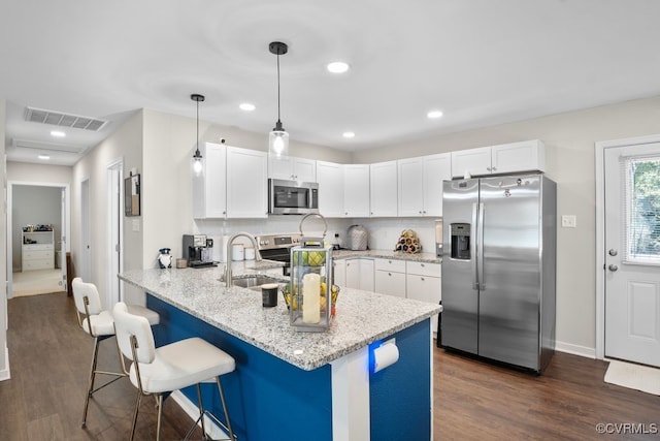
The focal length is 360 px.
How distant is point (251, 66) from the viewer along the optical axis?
2.48 m

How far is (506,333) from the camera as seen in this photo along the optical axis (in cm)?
327

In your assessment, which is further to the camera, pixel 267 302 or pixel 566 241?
pixel 566 241

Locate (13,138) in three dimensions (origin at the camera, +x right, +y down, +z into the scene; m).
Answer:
(-4.10, -1.06, 4.62)

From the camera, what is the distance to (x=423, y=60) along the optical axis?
2.43 meters

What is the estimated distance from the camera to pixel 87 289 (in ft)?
7.58

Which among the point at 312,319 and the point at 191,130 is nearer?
the point at 312,319

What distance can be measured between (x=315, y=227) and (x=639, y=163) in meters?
3.64

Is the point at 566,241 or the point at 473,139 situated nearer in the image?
the point at 566,241

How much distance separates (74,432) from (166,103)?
263cm

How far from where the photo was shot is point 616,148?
11.0 feet

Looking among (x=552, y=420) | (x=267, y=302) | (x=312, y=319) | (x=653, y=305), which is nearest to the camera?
(x=312, y=319)

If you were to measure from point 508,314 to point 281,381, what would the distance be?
245cm

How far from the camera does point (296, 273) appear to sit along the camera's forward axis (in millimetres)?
1508

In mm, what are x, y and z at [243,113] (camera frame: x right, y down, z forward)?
(-866, -1079, 3588)

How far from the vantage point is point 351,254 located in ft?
15.6

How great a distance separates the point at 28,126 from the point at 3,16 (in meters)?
2.82

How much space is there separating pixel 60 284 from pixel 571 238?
874 centimetres

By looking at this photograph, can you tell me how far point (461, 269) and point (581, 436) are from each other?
1.60 m

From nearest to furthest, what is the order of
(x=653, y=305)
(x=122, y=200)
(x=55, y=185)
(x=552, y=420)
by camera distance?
(x=552, y=420) < (x=653, y=305) < (x=122, y=200) < (x=55, y=185)

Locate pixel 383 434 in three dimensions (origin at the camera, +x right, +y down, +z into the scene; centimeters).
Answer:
(24, 96, 161)

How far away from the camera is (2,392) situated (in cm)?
284

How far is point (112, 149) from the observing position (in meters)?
4.34
